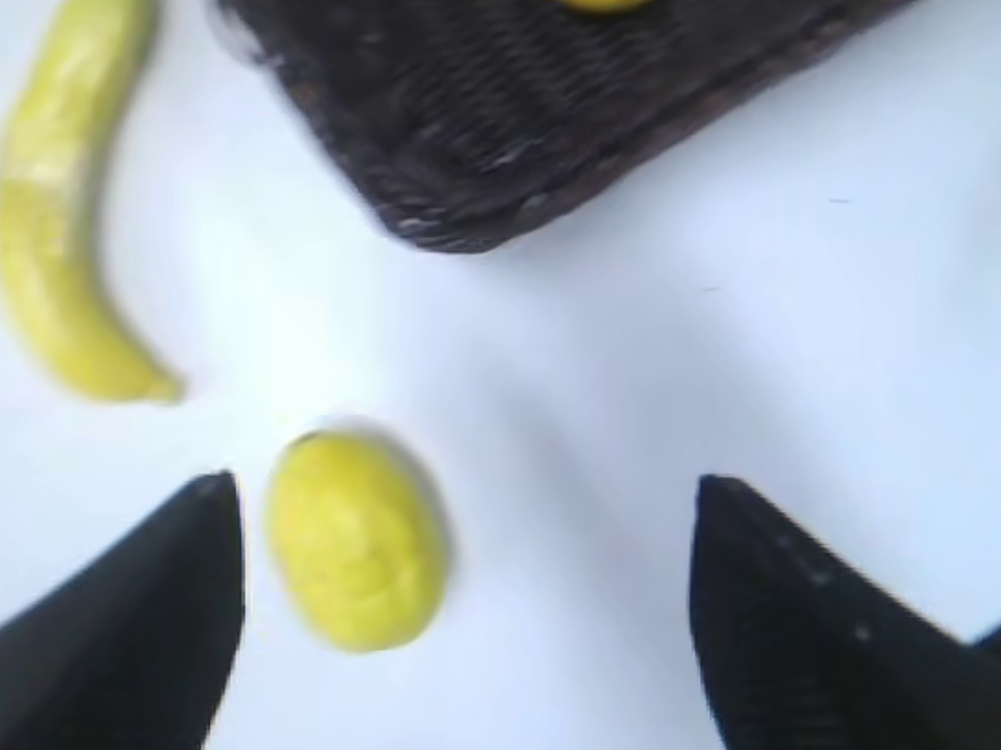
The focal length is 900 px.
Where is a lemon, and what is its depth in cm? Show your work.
Position in the image: (356, 537)
Edges: (326, 429), (389, 649)
Size in pixels = √((389 - 326)² + (649 - 429)²) = 229 px
Real size ≈ 8.7 cm
Distance from the camera = focal length · real size / size in pixels = 900 · 8.7 / 229 = 34.2 cm
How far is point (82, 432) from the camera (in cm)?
39.0
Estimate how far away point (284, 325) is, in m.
0.386
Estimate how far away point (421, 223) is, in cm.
29.8
